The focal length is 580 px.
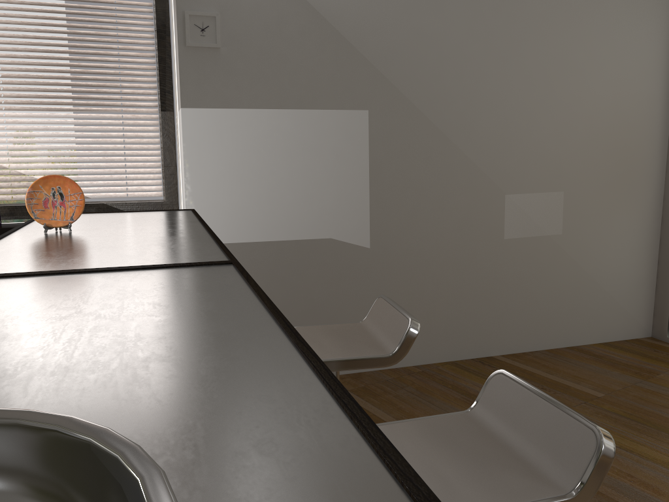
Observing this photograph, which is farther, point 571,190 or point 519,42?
point 571,190

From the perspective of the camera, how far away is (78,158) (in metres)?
3.34

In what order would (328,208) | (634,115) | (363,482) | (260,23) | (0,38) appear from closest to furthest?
(363,482), (260,23), (328,208), (634,115), (0,38)

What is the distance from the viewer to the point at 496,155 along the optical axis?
3.80 metres

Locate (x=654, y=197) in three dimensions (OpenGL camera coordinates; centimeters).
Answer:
(235, 39, -425)

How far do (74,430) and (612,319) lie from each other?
4573 millimetres

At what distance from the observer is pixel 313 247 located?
11.5 feet

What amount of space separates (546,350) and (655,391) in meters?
0.84

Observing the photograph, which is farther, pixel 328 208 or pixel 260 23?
pixel 328 208

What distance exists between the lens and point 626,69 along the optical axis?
400 cm

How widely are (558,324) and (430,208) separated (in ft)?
4.43

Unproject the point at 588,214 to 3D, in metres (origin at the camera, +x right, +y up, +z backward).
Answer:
(1.79, 0.26, -4.09)

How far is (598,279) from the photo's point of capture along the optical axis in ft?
13.8

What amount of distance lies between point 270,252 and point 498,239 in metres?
1.56

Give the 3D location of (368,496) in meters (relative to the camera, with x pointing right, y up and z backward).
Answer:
(0.03, -0.18, -0.43)

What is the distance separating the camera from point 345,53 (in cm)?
339

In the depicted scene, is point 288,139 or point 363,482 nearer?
point 363,482

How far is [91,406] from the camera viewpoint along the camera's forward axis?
59 centimetres

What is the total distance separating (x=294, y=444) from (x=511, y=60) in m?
3.69

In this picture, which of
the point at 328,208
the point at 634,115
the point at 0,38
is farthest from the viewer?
the point at 0,38

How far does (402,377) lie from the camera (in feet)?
12.0

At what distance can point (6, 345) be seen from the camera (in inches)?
30.9

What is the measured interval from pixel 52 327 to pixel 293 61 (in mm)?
2725
